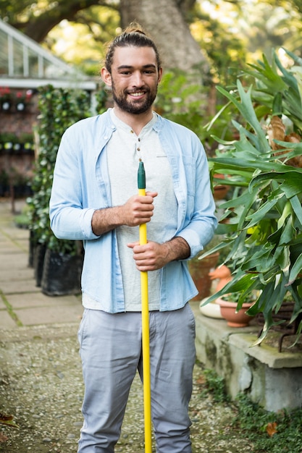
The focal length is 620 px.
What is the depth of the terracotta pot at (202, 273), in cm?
440.2
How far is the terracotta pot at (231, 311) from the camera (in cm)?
358.6
